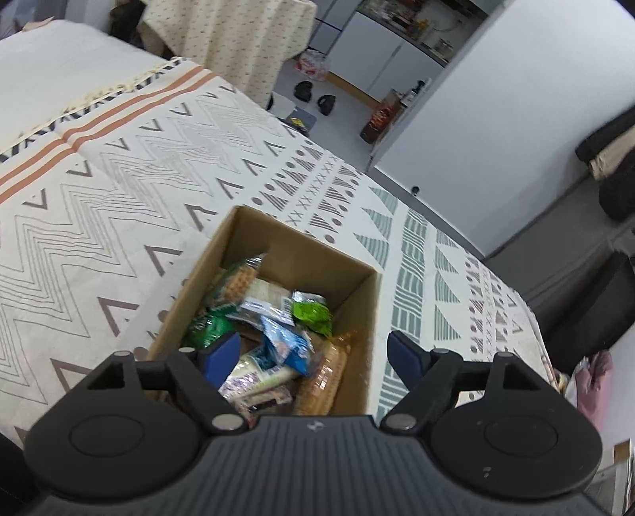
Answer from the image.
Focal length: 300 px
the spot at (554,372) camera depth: 537 mm
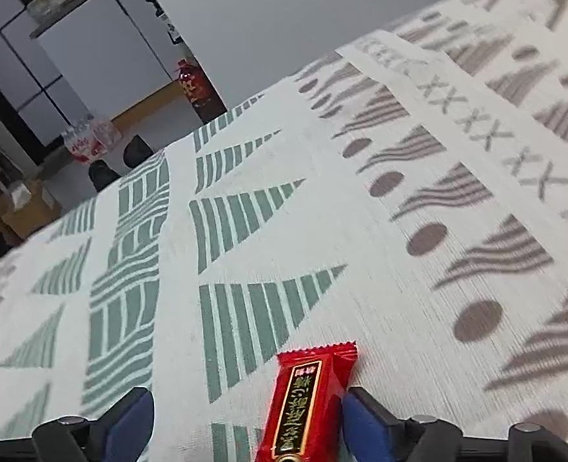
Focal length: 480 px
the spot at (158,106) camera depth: 2420 mm
